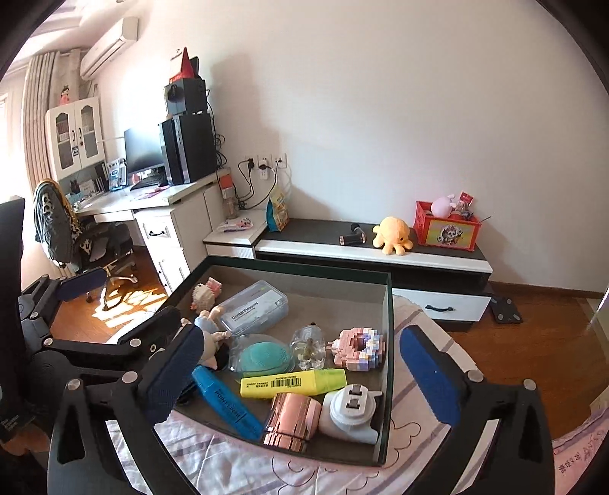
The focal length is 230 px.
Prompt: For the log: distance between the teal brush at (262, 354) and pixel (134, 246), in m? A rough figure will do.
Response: 2.45 meters.

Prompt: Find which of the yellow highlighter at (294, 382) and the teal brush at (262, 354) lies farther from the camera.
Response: The teal brush.

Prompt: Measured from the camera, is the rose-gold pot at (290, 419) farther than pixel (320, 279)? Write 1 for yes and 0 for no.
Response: 0

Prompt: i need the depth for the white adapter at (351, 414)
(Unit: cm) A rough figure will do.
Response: 15 centimeters.

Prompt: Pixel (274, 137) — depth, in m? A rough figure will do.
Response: 1.16 meters.

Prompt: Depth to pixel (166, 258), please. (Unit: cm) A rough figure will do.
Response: 109 centimeters.

